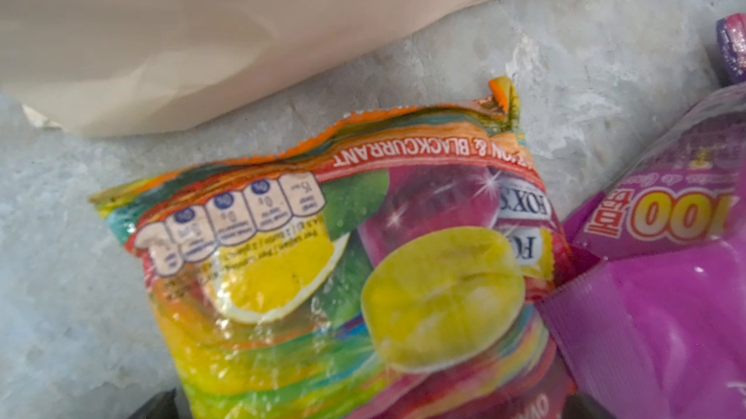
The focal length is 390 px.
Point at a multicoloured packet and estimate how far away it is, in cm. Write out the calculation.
Location: (352, 266)
Endpoints: (192, 410), (533, 306)
Size in the image = sqrt((533 - 192)**2 + (410 - 306)**2) = 357 px
Actual size ~ 8.9 cm
Distance = focal length * actual size / size in the image = 390 * 8.9 / 357 = 9.7 cm
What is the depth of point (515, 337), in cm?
10.6
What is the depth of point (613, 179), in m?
0.172
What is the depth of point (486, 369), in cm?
9.9
